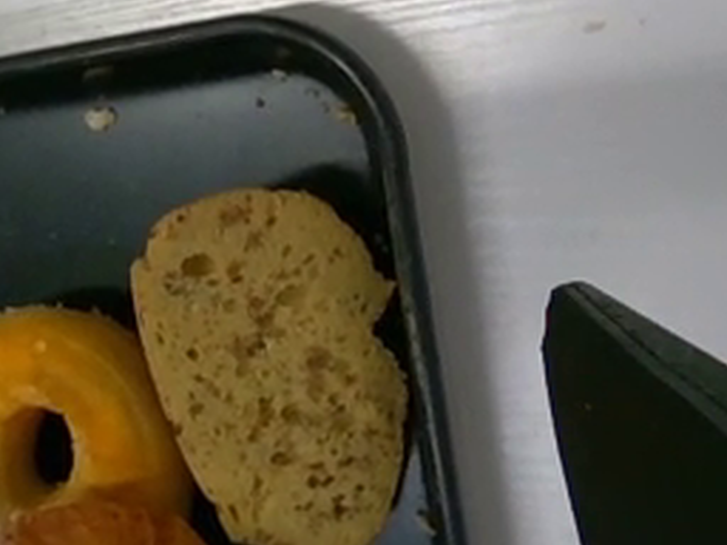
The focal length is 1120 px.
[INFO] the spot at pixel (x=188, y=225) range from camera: 263 millimetres.
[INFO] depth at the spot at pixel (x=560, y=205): 277 millimetres.
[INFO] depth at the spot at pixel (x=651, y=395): 111 millimetres.
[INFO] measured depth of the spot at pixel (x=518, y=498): 304 millimetres.
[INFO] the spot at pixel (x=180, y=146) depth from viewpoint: 304 millimetres.
